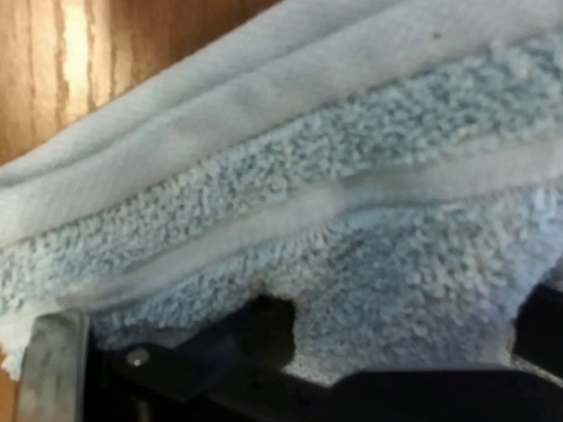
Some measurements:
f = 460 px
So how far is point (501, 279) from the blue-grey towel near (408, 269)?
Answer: 23 mm.
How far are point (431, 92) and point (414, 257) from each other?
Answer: 40 mm.
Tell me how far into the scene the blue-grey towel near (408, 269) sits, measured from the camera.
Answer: 114 mm.
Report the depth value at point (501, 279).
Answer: 110 mm.
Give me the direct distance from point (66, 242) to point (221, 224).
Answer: 39 mm.
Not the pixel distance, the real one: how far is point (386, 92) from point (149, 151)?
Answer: 58 mm.
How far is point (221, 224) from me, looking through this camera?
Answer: 118 mm.
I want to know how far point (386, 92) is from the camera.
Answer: 106 mm.
